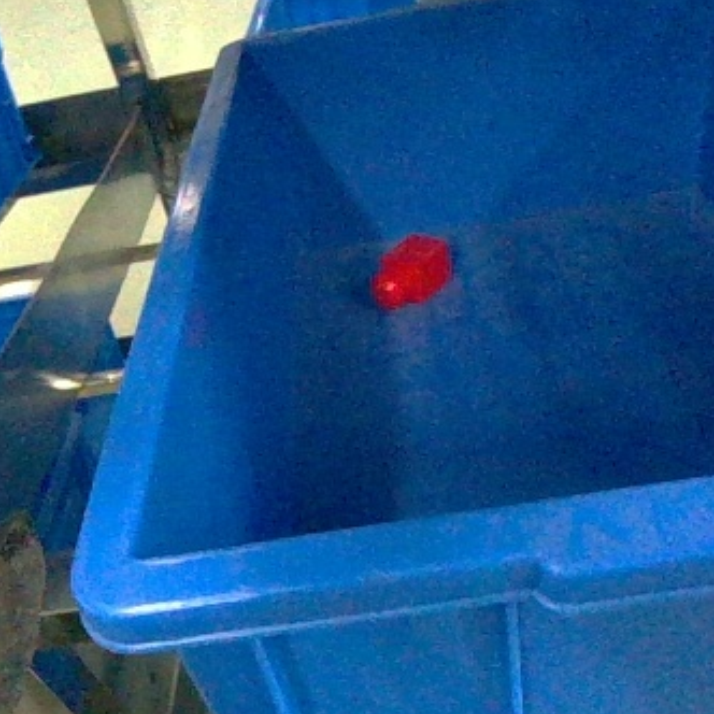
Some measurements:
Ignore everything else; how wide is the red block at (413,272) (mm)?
I'd put it at 45 mm.

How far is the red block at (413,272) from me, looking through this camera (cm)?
Around 60.2 cm.

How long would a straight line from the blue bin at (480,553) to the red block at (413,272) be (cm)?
Roughly 41.7 cm in a straight line.

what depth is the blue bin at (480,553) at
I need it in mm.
Depth: 199 mm.

